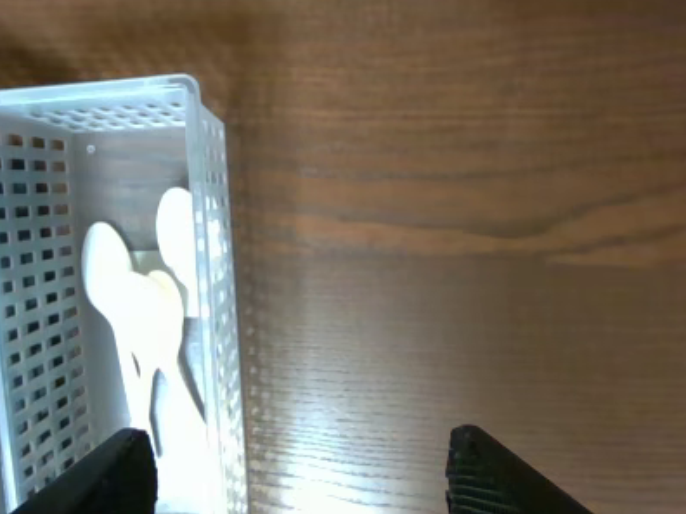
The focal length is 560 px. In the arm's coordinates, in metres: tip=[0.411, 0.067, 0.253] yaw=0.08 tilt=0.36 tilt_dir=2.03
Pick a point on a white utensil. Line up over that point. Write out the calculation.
White utensil: pixel (175, 225)
Spot straight below the gripper: (350, 282)
Error right in the picture ≈ -0.108 m
Error up in the picture ≈ 0.035 m
Picture right, in the arm's axes = (cos(yaw), sin(yaw)) = (cos(0.08), sin(0.08)) = (0.997, 0.080)
Picture up, in the arm's axes = (-sin(yaw), cos(yaw)) = (-0.080, 0.997)
Move = error right × picture right + error up × picture up = -0.108 × (0.997, 0.080) + 0.035 × (-0.080, 0.997) = (-0.110, 0.026) m
Goal = tip + move = (0.411, 0.067) + (-0.110, 0.026) = (0.301, 0.093) m
Distance to move = √((-0.110)² + 0.026²) = 0.113 m
Lined up before moving (within 0.02 m)? 0.113 ≥ 0.02, so no
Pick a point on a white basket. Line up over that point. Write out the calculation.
White basket: pixel (82, 147)
Spot straight below the gripper: (350, 282)
Error right in the picture ≈ -0.175 m
Error up in the picture ≈ 0.084 m
Picture right, in the arm's axes = (cos(yaw), sin(yaw)) = (cos(0.08), sin(0.08)) = (0.997, 0.080)
Picture up, in the arm's axes = (-sin(yaw), cos(yaw)) = (-0.080, 0.997)
Move = error right × picture right + error up × picture up = -0.175 × (0.997, 0.080) + 0.084 × (-0.080, 0.997) = (-0.181, 0.070) m
Goal = tip + move = (0.411, 0.067) + (-0.181, 0.070) = (0.230, 0.137) m
Distance to move = √((-0.181)² + 0.070²) = 0.194 m
Lined up before moving (within 0.02 m)? 0.194 ≥ 0.02, so no
